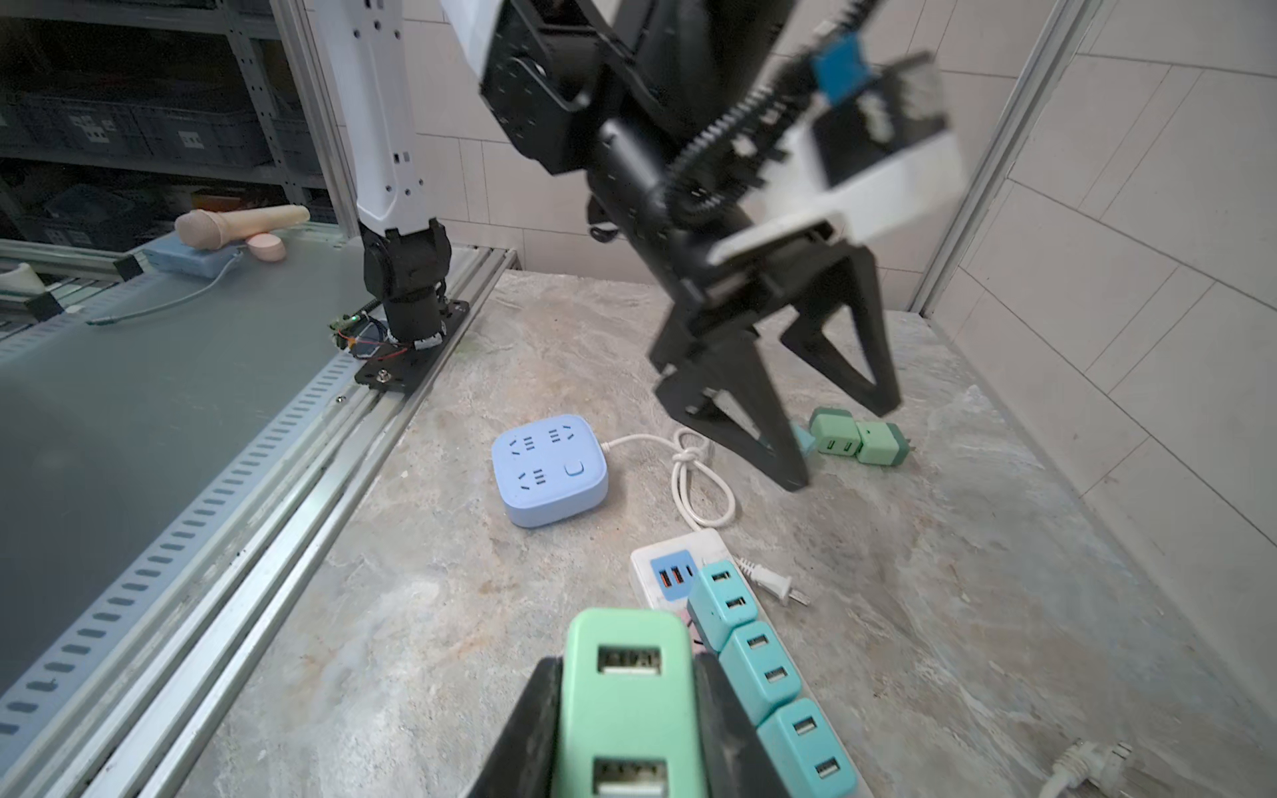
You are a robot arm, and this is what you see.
is the blue round socket hub thinner than 2 inches across
Answer yes or no.
No
In three-dimensional space, how far apart are the blue round socket hub at x=547, y=458 and the mint green plug at x=884, y=447 (inches)? Round it.
approx 14 inches
